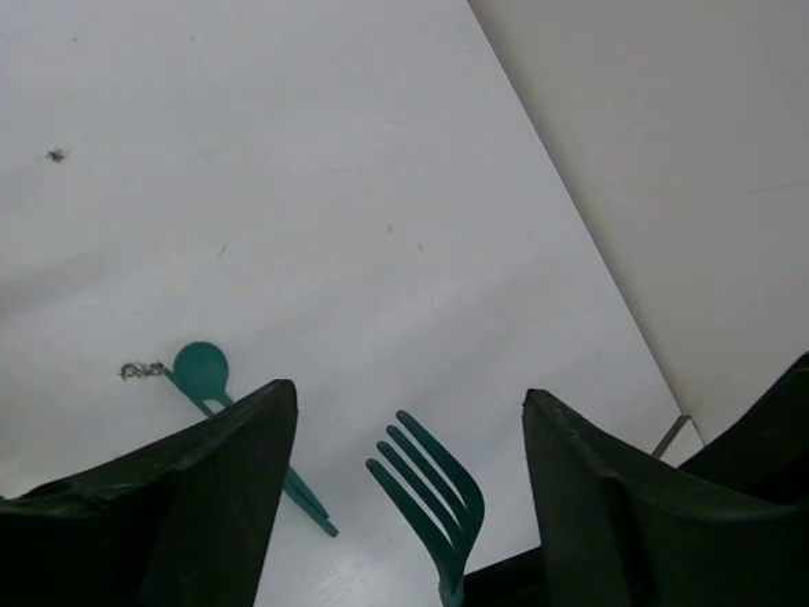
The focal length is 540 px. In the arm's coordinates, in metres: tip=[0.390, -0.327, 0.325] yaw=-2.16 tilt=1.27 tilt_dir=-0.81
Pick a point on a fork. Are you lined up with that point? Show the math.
Fork: pixel (448, 545)
Where the gripper would land if it went straight down: (186, 465)
Gap right in the image ≈ 0.008 m
Gap up in the image ≈ -0.039 m
Image right, in the arm's axes = (cos(yaw), sin(yaw)) = (cos(-2.16), sin(-2.16)) = (-0.556, -0.831)
Image up, in the arm's axes = (-sin(yaw), cos(yaw)) = (0.831, -0.556)
Move = gap right × image right + gap up × image up = 0.008 × (-0.556, -0.831) + (-0.039) × (0.831, -0.556) = (-0.037, 0.015) m
Goal = tip + move = (0.390, -0.327) + (-0.037, 0.015) = (0.353, -0.312) m
Length of the move = √((-0.037)² + 0.015²) = 0.040 m
Lined up (within 0.02 m)? 0.040 ≥ 0.02, so no
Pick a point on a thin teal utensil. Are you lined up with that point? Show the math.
Thin teal utensil: pixel (201, 370)
Where the gripper would land if it went straight down: (186, 465)
Gap right in the image ≈ -0.001 m
Gap up in the image ≈ 0.069 m
Image right, in the arm's axes = (cos(yaw), sin(yaw)) = (cos(-2.16), sin(-2.16)) = (-0.556, -0.831)
Image up, in the arm's axes = (-sin(yaw), cos(yaw)) = (0.831, -0.556)
Move = gap right × image right + gap up × image up = -0.001 × (-0.556, -0.831) + 0.069 × (0.831, -0.556) = (0.058, -0.038) m
Goal = tip + move = (0.390, -0.327) + (0.058, -0.038) = (0.448, -0.365) m
Length of the move = √(0.058² + (-0.038)²) = 0.069 m
Lined up (within 0.02 m)? 0.069 ≥ 0.02, so no
